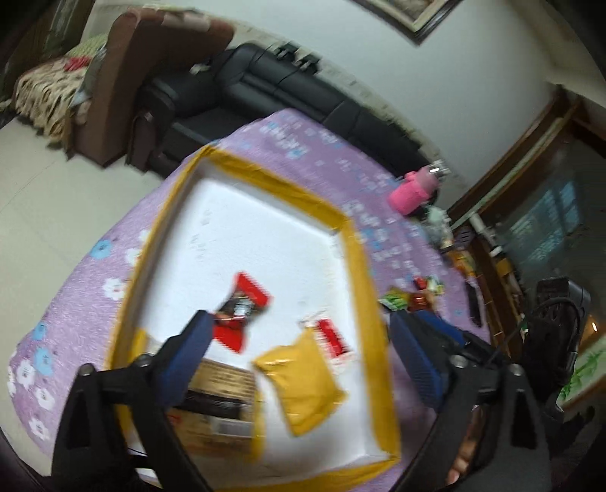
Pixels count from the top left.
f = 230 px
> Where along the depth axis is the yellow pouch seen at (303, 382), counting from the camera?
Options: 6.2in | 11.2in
6.2in
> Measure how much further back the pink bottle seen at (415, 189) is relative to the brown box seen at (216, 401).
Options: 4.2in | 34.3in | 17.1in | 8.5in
17.1in
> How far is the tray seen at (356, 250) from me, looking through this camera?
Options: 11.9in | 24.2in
11.9in
